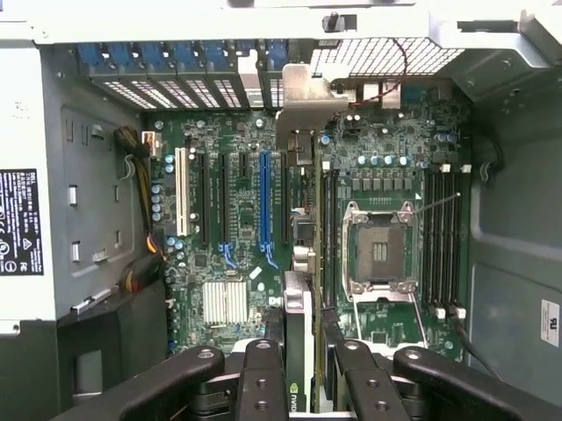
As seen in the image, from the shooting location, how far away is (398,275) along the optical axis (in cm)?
35.5

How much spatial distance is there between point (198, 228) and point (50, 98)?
0.581 ft

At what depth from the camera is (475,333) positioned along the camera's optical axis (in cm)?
34.5

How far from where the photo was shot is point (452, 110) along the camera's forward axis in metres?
0.346

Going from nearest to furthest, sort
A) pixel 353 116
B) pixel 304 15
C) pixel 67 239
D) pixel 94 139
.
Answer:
pixel 304 15 → pixel 67 239 → pixel 94 139 → pixel 353 116

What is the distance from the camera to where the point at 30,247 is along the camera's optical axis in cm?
20.9

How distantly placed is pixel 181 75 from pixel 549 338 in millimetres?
327

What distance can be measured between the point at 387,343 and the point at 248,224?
0.630ft

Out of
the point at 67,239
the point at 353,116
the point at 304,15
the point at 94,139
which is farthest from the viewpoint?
the point at 353,116

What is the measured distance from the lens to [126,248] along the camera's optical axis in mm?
312

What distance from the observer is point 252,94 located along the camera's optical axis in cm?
29.4

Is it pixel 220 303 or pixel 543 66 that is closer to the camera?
pixel 543 66

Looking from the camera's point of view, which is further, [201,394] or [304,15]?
[304,15]

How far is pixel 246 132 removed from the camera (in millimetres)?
350

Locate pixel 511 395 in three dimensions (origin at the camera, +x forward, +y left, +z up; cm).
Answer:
(8.0, -5.4, -4.3)

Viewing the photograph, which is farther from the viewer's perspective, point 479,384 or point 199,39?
point 199,39

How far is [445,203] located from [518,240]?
0.079 metres

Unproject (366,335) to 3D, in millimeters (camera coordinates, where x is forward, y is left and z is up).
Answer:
(360, -90, -126)

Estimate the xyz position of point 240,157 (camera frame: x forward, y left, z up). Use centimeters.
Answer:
(34.3, 3.9, 5.7)

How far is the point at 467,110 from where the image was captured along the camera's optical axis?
0.346 metres

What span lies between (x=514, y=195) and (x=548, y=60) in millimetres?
117

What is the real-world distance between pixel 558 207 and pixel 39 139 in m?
0.343

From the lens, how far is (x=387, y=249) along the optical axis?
354 mm
